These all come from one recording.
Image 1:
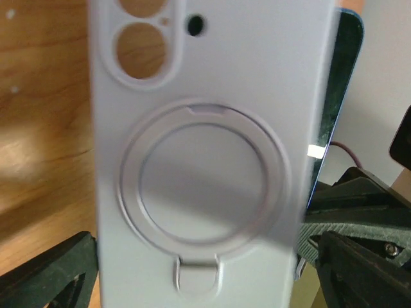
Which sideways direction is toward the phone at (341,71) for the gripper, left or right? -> right
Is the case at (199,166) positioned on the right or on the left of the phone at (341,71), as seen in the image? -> left
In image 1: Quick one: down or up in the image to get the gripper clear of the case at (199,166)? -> down
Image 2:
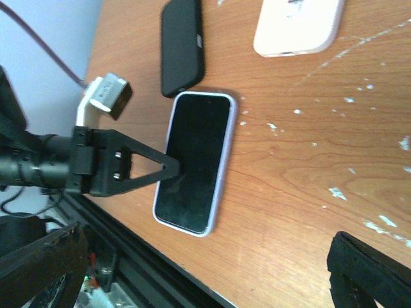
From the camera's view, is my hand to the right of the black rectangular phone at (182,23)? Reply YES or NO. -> YES.
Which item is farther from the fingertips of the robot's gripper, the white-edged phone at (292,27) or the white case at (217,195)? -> white-edged phone
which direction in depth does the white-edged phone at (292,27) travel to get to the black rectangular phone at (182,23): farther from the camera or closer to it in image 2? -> farther
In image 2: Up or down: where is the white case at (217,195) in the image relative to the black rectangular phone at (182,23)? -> down
